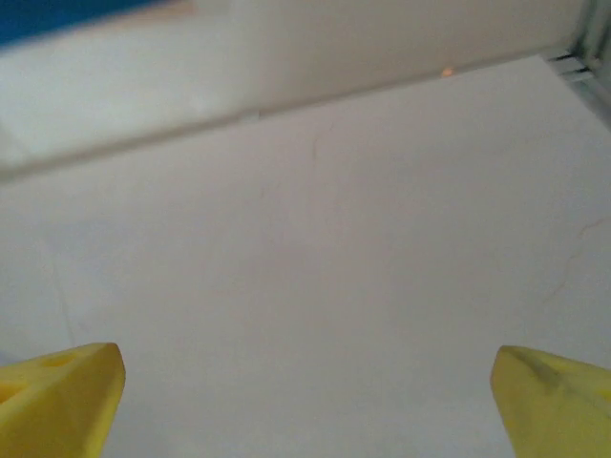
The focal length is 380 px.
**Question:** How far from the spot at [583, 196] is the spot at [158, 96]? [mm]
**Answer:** It comes to 431 mm.

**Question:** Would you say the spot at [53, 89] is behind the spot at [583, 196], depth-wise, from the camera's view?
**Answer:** Yep

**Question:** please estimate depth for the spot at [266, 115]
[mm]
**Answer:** 443 mm from the camera.

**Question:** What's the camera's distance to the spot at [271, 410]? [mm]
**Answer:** 232 mm from the camera.

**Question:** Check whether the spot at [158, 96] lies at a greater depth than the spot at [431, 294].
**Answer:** Yep

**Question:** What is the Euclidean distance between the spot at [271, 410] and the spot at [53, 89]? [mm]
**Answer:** Estimated: 426 mm.

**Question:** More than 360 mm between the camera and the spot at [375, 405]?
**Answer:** Nope

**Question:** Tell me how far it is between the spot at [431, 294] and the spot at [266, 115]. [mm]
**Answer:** 291 mm or so.

